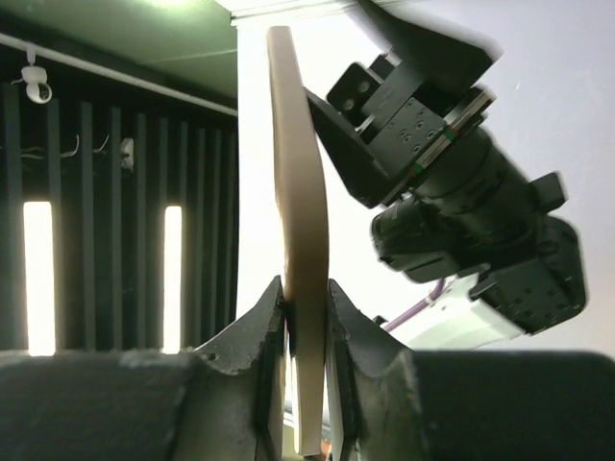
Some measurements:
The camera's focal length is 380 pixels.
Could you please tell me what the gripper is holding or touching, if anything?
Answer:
A long, flat tan piece
What's the distance to pixel 199,157 from the camera position? Roughly is fine.
Answer:
2.63 metres
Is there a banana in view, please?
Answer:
No
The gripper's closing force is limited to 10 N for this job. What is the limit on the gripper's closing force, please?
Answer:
10 N
How far does the point at 296,144 lie from the point of view of this shot? Roughly is fine.
Answer:
0.11 metres
pixel 250,181 or pixel 49,153 nearer to camera
Answer:
pixel 250,181
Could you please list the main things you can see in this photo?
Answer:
Black robot arm, long tan strip, gripper fingers, two lights, dark slatted wall, white camera-like device
